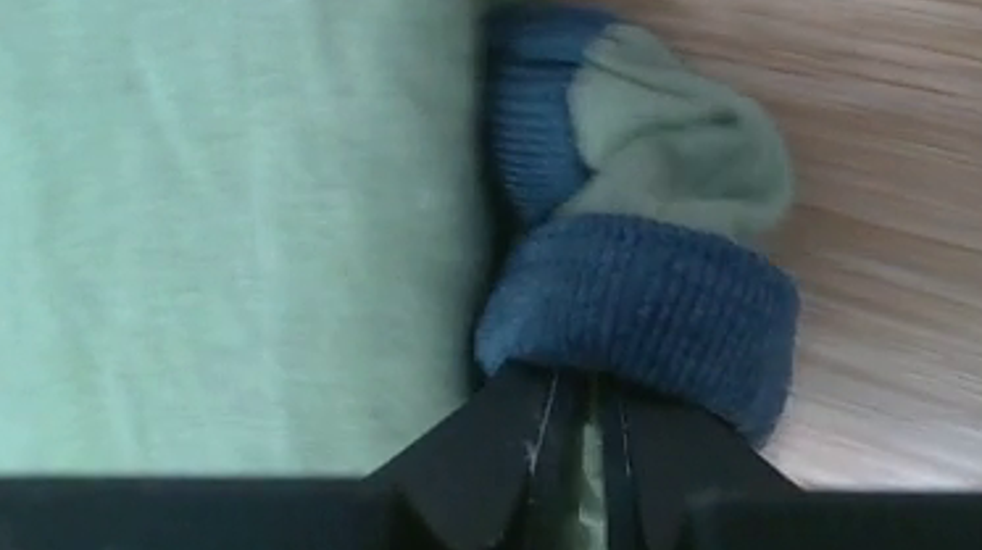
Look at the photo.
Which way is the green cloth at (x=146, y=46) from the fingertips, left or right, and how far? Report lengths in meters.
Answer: left by 0.054
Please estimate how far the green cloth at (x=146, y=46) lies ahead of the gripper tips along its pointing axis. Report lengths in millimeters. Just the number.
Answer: 14
